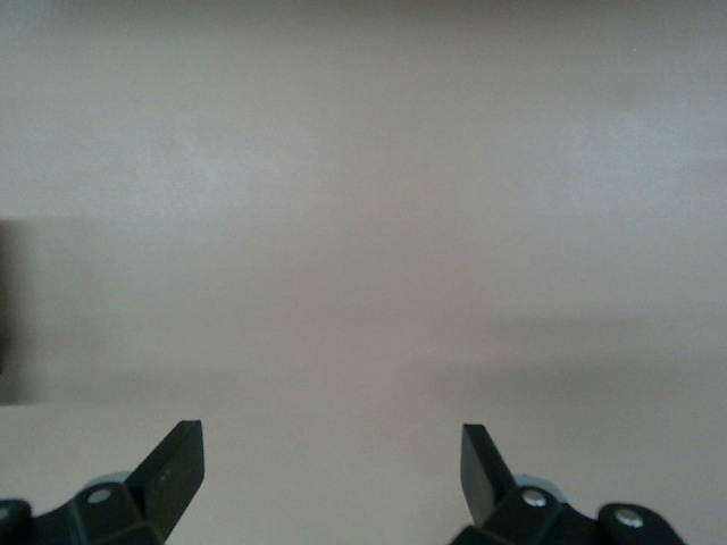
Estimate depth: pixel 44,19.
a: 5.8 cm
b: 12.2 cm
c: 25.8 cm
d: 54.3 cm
d

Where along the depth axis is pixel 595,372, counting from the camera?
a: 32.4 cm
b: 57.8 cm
b

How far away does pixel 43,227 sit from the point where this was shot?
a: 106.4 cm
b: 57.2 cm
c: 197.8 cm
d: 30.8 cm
b

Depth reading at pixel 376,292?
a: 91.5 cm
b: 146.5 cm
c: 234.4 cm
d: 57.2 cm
d

